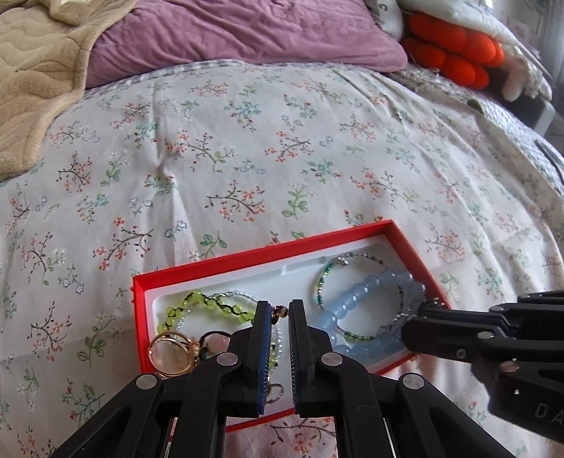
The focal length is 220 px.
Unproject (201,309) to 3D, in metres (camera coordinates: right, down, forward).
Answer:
(-0.046, 0.041, 0.138)

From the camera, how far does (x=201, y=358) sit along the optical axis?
11.9 cm

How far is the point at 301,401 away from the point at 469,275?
233 millimetres

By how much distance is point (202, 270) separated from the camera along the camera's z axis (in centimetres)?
14.5

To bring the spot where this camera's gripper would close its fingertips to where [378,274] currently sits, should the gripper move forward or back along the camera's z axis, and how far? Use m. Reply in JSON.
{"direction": "forward", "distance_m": 0.035}

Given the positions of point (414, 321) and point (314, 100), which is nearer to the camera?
point (414, 321)

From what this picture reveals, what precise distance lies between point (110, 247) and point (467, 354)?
0.257 metres

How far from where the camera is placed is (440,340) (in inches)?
3.85

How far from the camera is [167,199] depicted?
229 millimetres

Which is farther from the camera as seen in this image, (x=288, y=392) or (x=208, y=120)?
(x=208, y=120)

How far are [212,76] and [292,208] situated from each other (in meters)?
0.266

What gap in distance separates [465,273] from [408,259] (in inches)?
4.26

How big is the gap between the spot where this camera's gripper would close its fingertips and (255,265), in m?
0.036

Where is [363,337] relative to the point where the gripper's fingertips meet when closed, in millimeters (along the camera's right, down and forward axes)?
(49, 26, 12)

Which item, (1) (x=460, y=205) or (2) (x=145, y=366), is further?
(1) (x=460, y=205)

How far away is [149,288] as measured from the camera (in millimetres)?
137

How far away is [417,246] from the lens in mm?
227

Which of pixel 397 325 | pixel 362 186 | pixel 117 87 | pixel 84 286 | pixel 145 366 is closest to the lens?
pixel 145 366

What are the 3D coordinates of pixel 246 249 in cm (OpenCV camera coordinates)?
(-2.9, 1.0, 21.1)

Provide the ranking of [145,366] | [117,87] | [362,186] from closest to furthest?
[145,366], [362,186], [117,87]

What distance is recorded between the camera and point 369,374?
7.2 cm

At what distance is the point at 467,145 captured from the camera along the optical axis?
358 mm

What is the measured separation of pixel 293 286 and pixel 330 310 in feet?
0.092

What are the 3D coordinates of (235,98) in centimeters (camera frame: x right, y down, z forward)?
(-6.2, -18.3, 30.6)

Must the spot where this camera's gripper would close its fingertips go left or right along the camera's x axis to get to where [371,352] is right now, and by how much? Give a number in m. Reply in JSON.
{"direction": "right", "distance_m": 0.051}

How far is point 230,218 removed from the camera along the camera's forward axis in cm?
22.8

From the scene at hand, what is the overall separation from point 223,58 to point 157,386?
560mm
